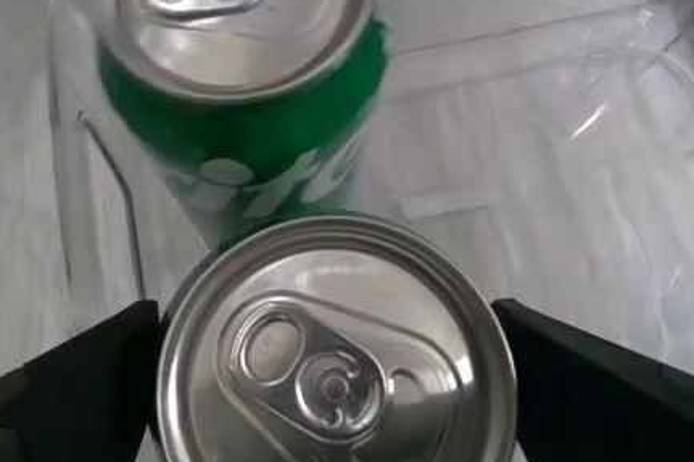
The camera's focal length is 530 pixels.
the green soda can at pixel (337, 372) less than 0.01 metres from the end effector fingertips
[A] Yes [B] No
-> B
